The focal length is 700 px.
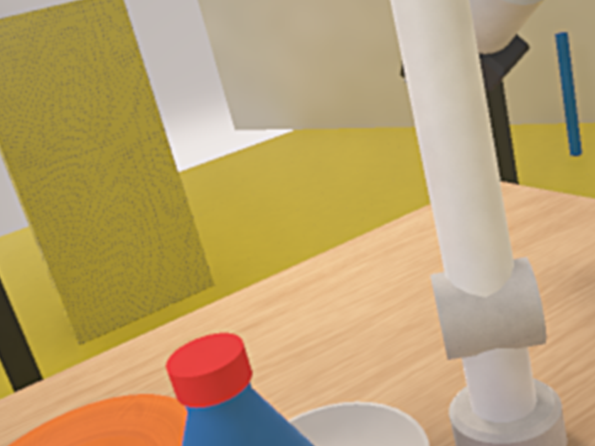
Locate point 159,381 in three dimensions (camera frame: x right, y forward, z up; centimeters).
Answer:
(-13.1, 67.3, -15.1)

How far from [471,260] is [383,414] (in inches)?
5.94

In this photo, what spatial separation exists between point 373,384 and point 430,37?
1.014 ft

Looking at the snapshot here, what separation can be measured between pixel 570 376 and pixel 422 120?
25.4cm

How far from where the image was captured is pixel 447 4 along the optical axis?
36.8 centimetres

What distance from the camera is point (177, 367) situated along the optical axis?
0.258m

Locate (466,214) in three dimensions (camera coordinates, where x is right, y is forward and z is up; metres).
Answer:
(0.096, 0.399, 0.005)

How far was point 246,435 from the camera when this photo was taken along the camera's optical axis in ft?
0.847

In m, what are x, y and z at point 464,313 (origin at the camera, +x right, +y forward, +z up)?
(0.098, 0.412, -0.054)

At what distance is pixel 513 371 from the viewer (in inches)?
16.86

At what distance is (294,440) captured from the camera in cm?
27.3

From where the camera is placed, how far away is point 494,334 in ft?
1.352

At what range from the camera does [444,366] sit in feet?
1.892

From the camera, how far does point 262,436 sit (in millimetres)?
261

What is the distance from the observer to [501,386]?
16.96 inches
